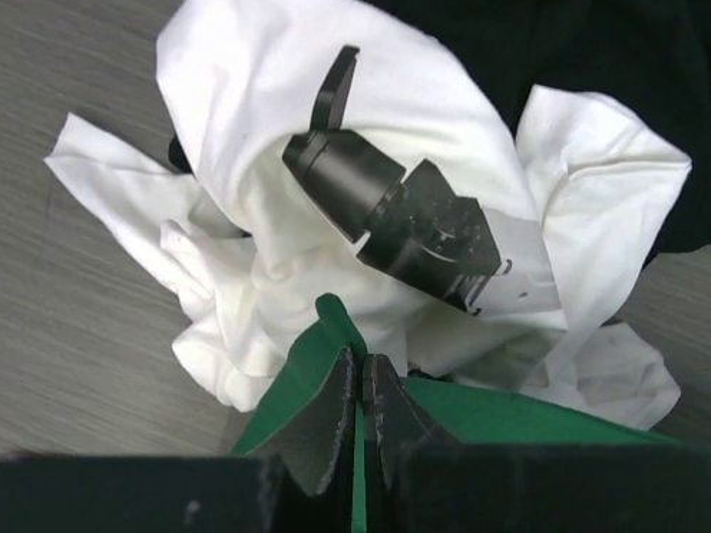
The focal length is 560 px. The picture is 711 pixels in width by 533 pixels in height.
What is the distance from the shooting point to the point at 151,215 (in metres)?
0.338

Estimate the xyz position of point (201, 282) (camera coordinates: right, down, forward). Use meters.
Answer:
(-0.083, 0.009, 0.305)

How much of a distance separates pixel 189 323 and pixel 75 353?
77 mm

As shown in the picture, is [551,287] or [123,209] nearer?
[551,287]

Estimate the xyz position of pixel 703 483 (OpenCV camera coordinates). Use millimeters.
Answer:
(21, 13, 32)

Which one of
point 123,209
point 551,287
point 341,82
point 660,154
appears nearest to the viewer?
point 341,82

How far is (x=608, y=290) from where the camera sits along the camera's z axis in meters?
0.277

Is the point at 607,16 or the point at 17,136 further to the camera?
the point at 17,136

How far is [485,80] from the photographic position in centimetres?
25.1

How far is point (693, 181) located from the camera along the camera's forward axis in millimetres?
284

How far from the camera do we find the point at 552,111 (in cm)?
25.1

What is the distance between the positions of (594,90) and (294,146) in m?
0.144

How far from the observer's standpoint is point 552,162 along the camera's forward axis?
0.819 ft

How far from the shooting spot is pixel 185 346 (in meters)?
0.306

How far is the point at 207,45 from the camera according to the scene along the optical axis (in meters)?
0.235

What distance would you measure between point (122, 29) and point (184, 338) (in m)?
0.193

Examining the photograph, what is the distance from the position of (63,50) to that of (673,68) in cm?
34.3

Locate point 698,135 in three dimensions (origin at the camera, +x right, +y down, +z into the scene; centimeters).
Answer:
(17.1, -6.5, 27.5)

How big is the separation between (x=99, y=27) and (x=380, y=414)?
1.120 feet

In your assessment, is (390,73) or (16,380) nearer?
(390,73)

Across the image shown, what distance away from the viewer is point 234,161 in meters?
0.221

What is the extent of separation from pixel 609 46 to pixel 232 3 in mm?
173

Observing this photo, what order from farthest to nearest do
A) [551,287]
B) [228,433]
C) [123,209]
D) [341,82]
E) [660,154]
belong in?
[228,433], [123,209], [660,154], [551,287], [341,82]
